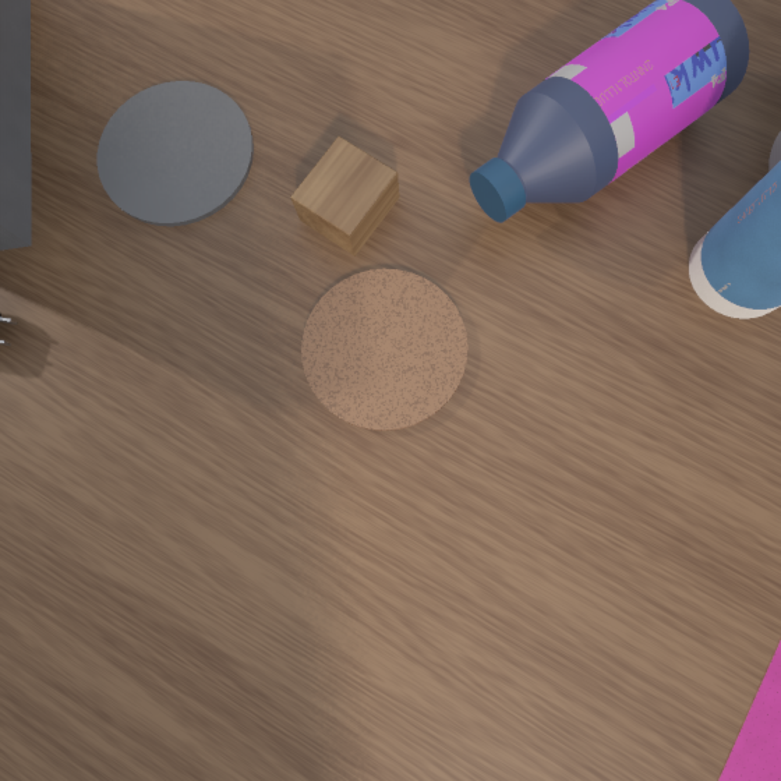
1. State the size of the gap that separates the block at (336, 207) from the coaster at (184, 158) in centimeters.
4
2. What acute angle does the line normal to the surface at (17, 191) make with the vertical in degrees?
90
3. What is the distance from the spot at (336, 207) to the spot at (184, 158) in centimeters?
11
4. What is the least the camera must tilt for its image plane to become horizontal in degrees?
12
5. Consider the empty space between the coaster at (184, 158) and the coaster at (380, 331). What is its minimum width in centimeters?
8
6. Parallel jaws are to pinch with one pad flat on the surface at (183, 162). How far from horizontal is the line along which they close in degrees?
90
